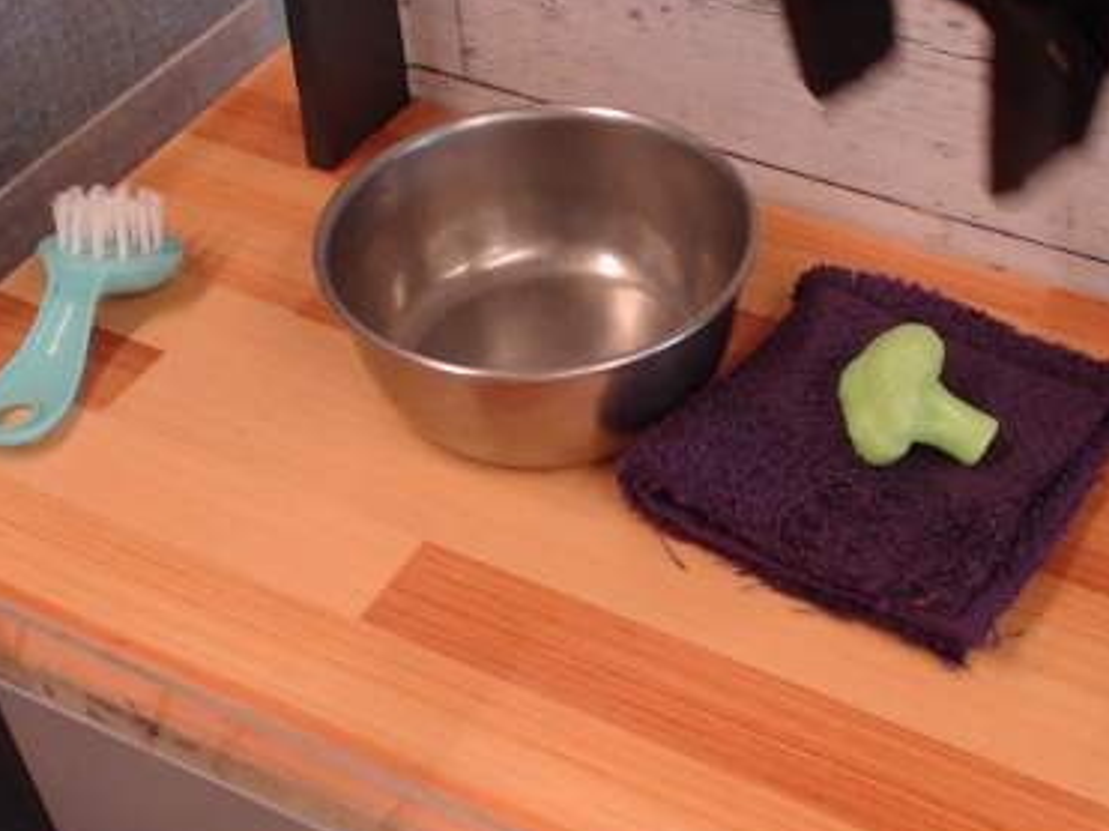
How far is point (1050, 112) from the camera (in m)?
0.390
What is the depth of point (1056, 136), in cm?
39.6
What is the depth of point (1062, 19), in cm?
35.9
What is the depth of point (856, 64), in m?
0.431
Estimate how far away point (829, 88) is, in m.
0.429
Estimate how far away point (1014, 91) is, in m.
0.370
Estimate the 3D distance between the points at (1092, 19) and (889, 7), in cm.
8.1
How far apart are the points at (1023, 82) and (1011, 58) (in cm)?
0.5
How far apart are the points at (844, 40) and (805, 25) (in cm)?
1.4
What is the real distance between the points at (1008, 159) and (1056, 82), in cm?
2.2
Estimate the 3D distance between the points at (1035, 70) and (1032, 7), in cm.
1.3
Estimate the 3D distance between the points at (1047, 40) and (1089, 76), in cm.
3.1
